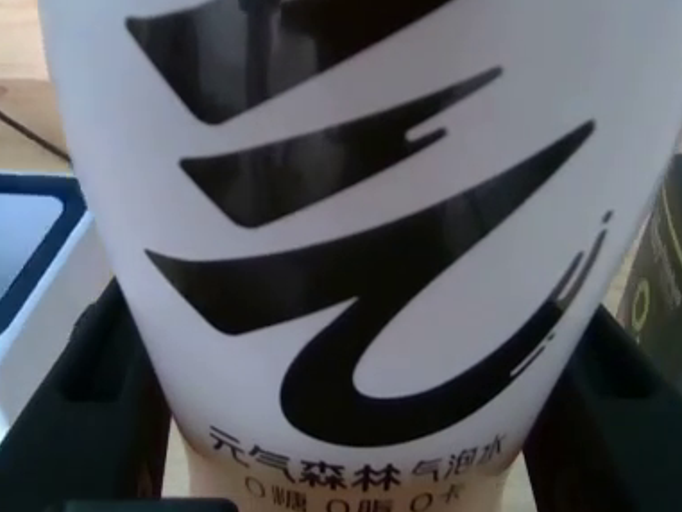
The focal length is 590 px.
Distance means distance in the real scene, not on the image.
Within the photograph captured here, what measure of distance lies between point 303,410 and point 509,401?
0.026 metres

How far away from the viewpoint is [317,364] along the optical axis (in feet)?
0.216

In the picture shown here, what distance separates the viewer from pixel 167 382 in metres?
0.080

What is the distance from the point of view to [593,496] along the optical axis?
7.6 cm

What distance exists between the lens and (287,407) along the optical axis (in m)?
0.070

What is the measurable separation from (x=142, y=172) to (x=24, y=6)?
20.28 inches

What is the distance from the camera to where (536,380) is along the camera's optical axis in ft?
0.251

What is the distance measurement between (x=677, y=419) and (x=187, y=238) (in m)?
0.067

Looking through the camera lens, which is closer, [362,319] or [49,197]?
[362,319]

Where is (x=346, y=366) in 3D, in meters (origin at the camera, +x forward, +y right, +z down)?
(0.066, 0.000, 0.012)

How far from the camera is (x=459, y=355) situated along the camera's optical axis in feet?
0.220

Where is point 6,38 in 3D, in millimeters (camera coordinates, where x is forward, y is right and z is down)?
(481, -295, -192)

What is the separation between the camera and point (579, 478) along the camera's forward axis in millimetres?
81

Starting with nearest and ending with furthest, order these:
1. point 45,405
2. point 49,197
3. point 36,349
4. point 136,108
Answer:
point 136,108
point 45,405
point 36,349
point 49,197

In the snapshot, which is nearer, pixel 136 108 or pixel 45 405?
pixel 136 108

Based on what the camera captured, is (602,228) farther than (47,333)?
No

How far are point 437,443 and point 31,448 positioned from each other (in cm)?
5.1

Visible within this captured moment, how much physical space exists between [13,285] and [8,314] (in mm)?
15

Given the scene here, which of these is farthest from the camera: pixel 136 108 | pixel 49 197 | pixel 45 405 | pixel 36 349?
pixel 49 197

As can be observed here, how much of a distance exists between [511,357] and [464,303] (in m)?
0.012

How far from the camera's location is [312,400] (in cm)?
6.9

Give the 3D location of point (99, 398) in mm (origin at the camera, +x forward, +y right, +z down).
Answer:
(81, -35, 20)

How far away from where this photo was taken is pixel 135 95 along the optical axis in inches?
2.04
